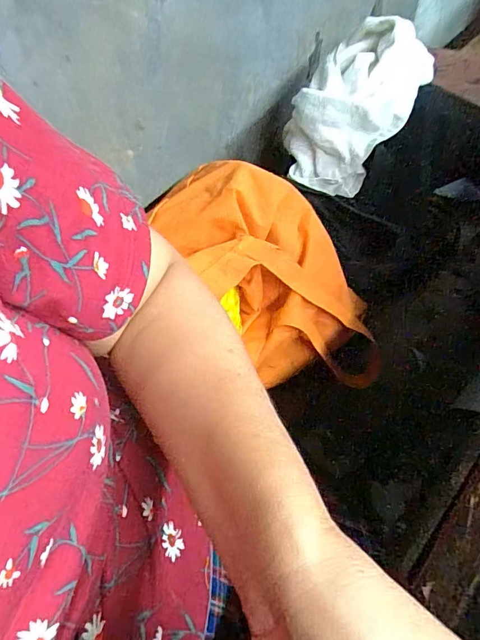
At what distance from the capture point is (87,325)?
22.0cm

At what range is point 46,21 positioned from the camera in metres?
0.38

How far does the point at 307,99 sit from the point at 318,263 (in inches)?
9.87

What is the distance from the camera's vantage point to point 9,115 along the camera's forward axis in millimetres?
173

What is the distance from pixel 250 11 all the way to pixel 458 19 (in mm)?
693

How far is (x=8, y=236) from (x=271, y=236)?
322 millimetres

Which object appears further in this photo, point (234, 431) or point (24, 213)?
point (234, 431)

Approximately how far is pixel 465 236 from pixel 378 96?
0.22 m

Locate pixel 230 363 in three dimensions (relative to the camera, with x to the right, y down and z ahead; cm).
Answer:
(-0.5, 2.5, 23.9)

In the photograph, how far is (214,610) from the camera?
11.27 inches

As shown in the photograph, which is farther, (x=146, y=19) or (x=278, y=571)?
(x=146, y=19)

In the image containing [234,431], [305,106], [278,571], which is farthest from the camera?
[305,106]

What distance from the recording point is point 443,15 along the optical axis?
940 mm

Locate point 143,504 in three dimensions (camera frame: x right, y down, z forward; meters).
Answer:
(-0.061, 0.116, 0.269)

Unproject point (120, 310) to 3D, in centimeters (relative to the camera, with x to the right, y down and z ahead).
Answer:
(-6.4, -0.5, 22.9)

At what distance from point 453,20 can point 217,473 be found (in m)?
1.21

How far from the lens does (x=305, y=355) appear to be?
47.8 centimetres

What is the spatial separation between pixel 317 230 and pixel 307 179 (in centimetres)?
15.3

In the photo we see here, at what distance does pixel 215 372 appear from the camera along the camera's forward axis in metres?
0.23

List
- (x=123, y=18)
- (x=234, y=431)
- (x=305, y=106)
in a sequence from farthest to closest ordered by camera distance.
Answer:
(x=305, y=106)
(x=123, y=18)
(x=234, y=431)

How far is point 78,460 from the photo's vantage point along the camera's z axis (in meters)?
0.20

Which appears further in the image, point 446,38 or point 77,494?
point 446,38

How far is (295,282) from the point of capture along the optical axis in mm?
444
